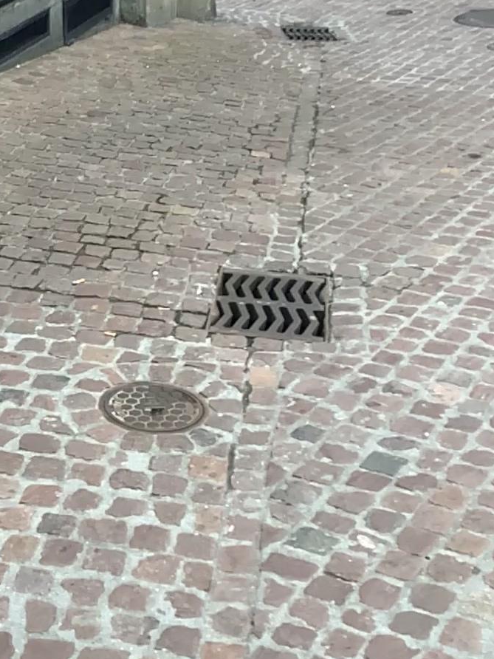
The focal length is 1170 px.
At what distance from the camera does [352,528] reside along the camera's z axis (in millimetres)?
2674

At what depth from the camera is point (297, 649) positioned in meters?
2.31

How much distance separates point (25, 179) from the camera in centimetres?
457

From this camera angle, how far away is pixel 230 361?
3.41 m

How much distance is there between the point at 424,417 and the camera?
3125 mm

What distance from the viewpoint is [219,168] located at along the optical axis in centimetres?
487

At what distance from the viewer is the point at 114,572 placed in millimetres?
2494

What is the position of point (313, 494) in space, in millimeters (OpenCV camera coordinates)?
(155, 386, 2795)

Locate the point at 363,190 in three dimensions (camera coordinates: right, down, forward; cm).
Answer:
(47, -56, 478)

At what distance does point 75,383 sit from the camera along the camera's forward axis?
3222 millimetres

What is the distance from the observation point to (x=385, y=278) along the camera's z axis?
3.99m

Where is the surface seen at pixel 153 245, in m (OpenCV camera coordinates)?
(-0.33, -0.30, 4.14)
